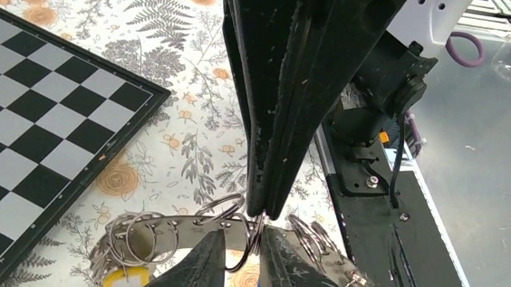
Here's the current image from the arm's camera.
Prompt: Looking at the gripper, is the black-and-white chequered board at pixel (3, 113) off to its left or its right?
Response: left

Prompt: how far do the fingers have to go forward to get to the black-and-white chequered board
Answer in cm. Leave out the unit.
Response: 22.5

